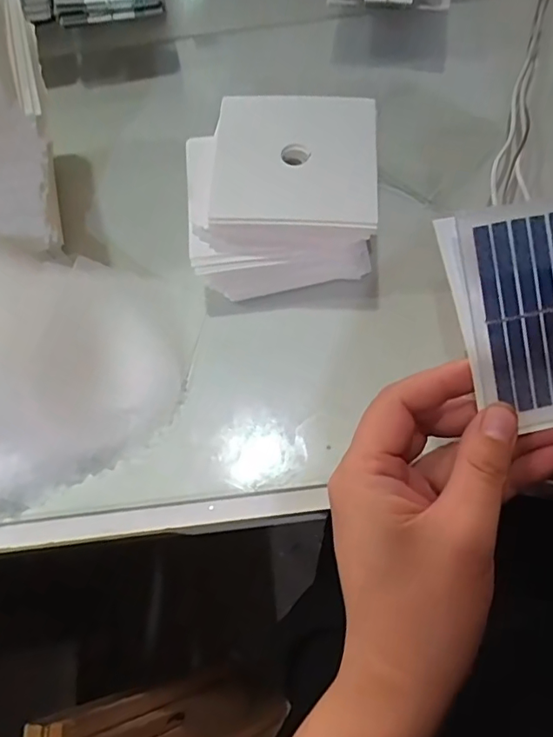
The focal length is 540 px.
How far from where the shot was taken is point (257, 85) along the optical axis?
0.473 m

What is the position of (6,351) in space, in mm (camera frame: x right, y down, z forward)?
(-153, -10, 305)

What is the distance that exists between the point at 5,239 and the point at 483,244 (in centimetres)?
28.4

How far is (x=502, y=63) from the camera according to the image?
1.574 ft

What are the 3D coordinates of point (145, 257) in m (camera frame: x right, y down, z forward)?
(-0.093, -0.079, 0.383)

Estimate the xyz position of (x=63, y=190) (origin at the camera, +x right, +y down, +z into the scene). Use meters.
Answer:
(-0.159, -0.132, 0.401)

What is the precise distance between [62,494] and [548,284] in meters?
0.281

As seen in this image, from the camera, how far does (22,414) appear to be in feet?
1.002

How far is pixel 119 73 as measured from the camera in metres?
0.463

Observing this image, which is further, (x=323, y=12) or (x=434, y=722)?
(x=323, y=12)

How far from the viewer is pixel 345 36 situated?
427mm

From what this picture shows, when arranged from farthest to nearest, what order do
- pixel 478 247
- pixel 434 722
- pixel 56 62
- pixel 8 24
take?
pixel 56 62, pixel 8 24, pixel 478 247, pixel 434 722

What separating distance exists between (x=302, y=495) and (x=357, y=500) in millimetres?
107

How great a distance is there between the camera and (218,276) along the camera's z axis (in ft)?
1.096

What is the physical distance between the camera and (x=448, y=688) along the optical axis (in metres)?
0.193

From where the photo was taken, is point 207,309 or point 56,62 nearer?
point 207,309

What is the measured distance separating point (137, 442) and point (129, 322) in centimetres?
7.6

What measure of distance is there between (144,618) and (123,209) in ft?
2.668

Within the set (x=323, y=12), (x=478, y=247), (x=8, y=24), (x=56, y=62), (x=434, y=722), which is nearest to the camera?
(x=434, y=722)

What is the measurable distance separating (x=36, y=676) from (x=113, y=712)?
0.701ft

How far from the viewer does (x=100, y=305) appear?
0.339 m

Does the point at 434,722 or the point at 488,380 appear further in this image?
the point at 488,380

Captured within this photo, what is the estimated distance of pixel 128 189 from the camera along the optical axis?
0.412 m
